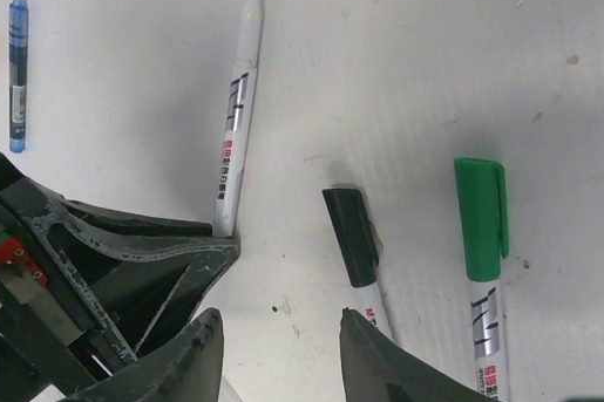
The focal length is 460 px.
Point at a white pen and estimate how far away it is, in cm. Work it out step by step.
Pixel: (346, 205)
Edge pixels: (347, 268), (378, 258)
Apparent span = sqrt((378 - 347)**2 + (268 - 258)**2) = 33 px
Real span ~ 1.3 cm
Depth = focal length * real span / apparent span = 460 * 1.3 / 33 = 18.1 cm
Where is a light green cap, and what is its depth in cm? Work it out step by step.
Pixel: (481, 182)
Edge pixels: (478, 159), (492, 279)
Apparent span = sqrt((492 - 478)**2 + (279 - 159)**2) = 121 px
Real span ~ 4.0 cm
Depth = focal length * real span / apparent span = 460 * 4.0 / 121 = 15.2 cm
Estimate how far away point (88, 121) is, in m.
0.286
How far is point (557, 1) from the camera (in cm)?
12.4
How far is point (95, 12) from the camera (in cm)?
24.7
